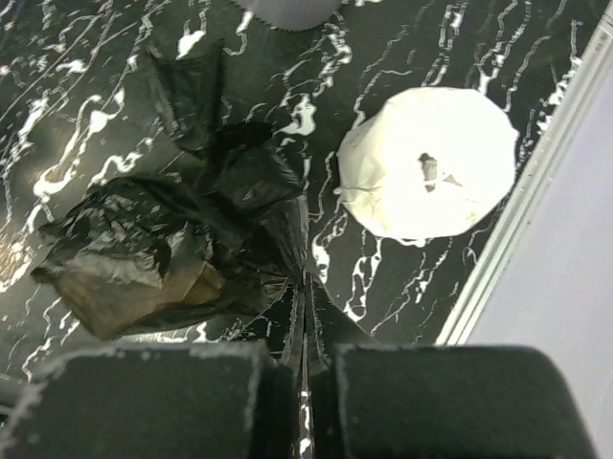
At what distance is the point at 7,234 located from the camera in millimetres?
333

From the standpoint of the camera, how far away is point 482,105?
0.29m

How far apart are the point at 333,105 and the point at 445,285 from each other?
0.24 m

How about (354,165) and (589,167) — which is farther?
(589,167)

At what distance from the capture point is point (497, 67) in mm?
414

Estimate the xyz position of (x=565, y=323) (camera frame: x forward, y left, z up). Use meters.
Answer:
(0.393, -0.270, -0.096)

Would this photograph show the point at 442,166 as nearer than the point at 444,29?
Yes

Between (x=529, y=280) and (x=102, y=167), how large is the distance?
485mm

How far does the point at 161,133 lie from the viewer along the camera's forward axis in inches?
13.74

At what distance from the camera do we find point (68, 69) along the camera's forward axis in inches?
12.80

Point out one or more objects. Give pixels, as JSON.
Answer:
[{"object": "trash bag", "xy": [163, 249]}]

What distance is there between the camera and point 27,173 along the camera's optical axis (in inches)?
12.98

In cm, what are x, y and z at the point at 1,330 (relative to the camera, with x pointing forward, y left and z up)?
(34.3, 28.6, -9.0)

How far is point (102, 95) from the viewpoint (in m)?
0.33

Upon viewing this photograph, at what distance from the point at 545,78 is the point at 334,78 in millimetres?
255

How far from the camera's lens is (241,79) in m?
0.36

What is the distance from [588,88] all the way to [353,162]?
13.28 inches
